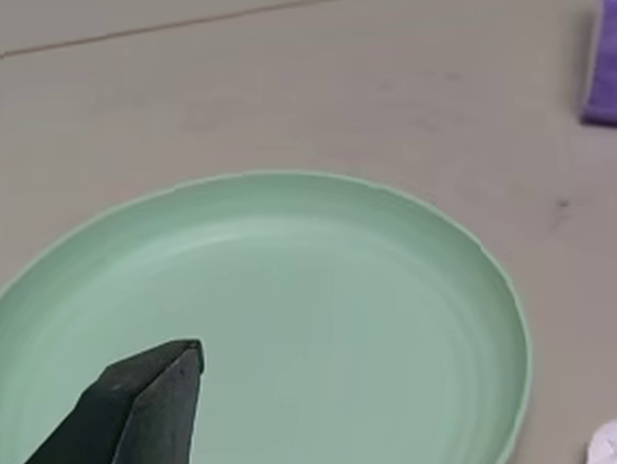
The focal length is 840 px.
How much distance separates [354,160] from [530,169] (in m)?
0.081

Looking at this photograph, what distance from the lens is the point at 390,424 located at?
26.5 centimetres

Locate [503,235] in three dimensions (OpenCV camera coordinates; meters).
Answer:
(0.080, 0.002, 0.341)

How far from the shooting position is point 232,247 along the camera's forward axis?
34.4 centimetres

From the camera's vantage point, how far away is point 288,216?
34.6cm

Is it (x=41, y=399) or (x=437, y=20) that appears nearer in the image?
(x=41, y=399)

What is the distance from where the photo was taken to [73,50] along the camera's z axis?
1.671 ft

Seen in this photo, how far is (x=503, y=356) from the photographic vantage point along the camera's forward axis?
27.0 centimetres

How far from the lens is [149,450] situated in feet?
0.338

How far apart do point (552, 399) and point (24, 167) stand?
278 mm

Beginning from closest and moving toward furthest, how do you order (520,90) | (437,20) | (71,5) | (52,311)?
(52,311) < (520,90) < (437,20) < (71,5)

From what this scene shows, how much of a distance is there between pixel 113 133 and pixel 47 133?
3.6 centimetres

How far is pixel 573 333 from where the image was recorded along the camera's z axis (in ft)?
0.970

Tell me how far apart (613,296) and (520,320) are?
0.059 meters

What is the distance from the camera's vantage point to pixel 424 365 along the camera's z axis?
28.2cm

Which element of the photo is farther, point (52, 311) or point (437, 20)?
point (437, 20)

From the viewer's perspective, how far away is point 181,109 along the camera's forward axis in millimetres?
445

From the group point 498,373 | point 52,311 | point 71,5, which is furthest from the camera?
point 71,5

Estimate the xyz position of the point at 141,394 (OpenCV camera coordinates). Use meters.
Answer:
(-0.021, 0.020, 0.104)

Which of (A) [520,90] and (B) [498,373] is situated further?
(A) [520,90]

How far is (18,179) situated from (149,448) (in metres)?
0.335

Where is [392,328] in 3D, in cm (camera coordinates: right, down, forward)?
(3.0, 3.5, 29.9)

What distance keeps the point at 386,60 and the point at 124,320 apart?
0.714 ft
